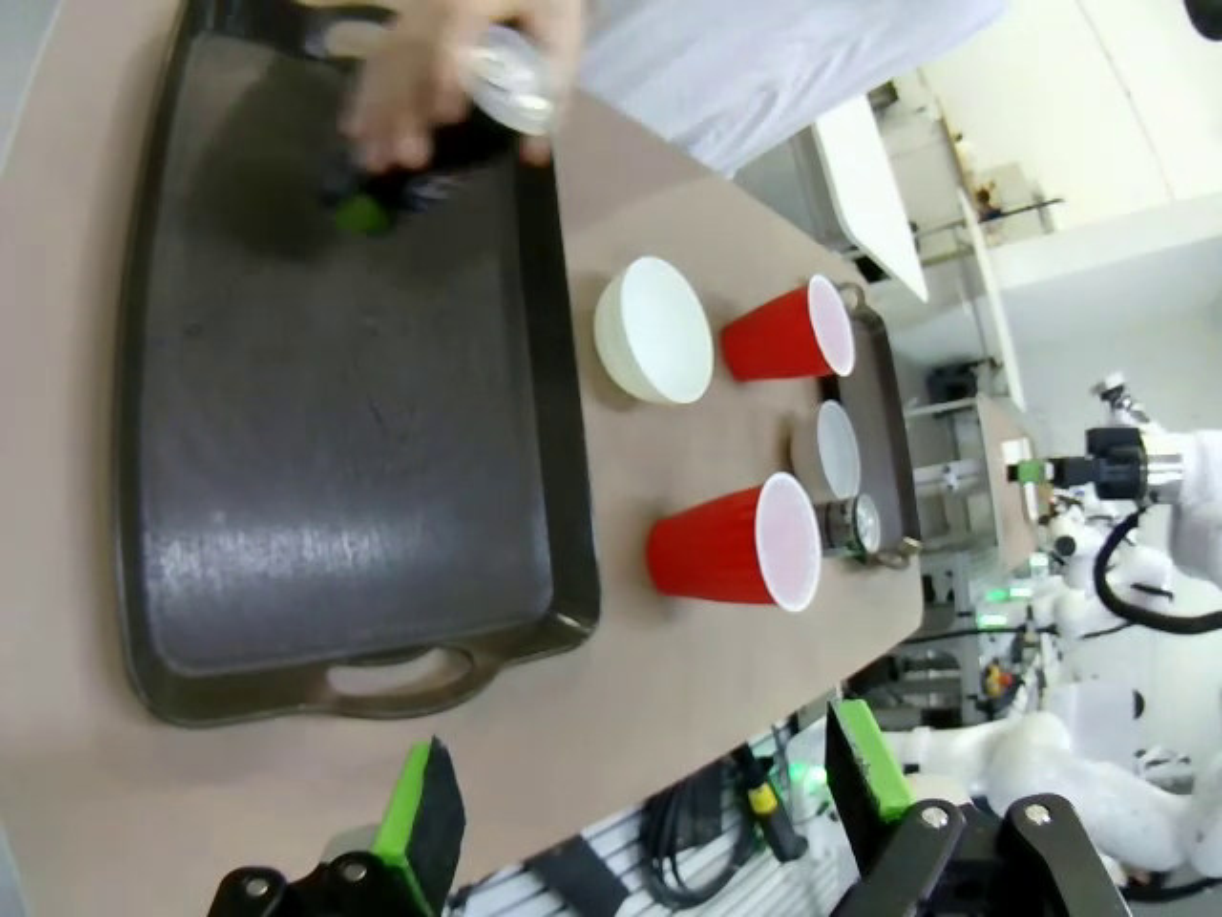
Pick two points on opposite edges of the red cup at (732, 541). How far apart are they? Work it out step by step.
Actual size ≈ 13.2 cm
Opposite edges: (648, 541), (820, 541)
Apparent size = 820 − 648 = 172 px
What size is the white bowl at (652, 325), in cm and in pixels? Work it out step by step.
Actual size ≈ 10.5 cm
Opposite edges: (620, 272), (685, 401)
Apparent size = √((685 − 620)² + (401 − 272)²) = 144 px
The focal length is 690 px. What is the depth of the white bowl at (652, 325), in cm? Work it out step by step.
Distance from the camera = focal length × actual size / apparent size = 690 × 10.5 / 144 = 50.3 cm
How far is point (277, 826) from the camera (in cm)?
26.8
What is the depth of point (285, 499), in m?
0.305
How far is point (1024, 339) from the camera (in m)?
4.304
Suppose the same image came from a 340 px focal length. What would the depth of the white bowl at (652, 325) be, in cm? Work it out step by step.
Distance from the camera = focal length × actual size / apparent size = 340 × 10.5 / 144 = 24.8 cm
